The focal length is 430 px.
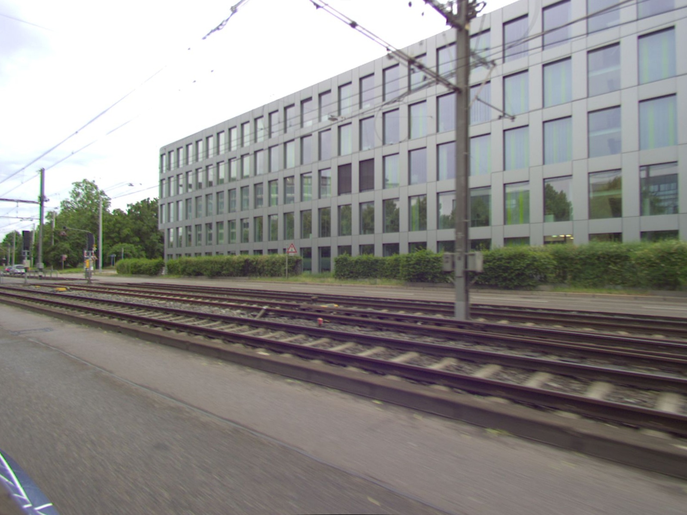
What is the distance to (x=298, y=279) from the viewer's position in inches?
1327

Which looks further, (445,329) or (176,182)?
(176,182)

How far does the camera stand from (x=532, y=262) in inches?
765

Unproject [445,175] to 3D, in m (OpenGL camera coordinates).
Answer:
(7.53, 5.92, -31.57)

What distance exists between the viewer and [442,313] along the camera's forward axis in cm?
1243

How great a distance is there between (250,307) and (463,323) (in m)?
8.28

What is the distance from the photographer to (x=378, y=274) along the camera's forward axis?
27.7 meters

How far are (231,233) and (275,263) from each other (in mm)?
17025

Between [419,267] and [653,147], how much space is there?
45.9 feet

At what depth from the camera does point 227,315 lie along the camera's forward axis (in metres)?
12.7

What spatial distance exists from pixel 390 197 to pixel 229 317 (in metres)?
24.0

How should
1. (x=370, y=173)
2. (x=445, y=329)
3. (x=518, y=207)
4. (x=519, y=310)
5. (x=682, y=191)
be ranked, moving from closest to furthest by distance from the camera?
(x=445, y=329) → (x=519, y=310) → (x=682, y=191) → (x=518, y=207) → (x=370, y=173)

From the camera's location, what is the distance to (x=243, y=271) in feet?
118

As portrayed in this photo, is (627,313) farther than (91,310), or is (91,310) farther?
(91,310)

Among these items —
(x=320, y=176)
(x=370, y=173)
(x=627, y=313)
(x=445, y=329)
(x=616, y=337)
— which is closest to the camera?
(x=616, y=337)

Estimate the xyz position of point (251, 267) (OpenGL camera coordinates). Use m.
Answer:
(-7.68, -0.83, -35.98)

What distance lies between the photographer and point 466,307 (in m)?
13.5

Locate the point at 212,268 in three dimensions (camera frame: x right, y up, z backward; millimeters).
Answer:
(-11849, -951, -38785)

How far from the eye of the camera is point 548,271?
757 inches

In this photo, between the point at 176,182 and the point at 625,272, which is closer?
the point at 625,272

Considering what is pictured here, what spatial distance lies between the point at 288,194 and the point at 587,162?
27.9 meters

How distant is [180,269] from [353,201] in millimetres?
22166

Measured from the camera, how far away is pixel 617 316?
36.9ft
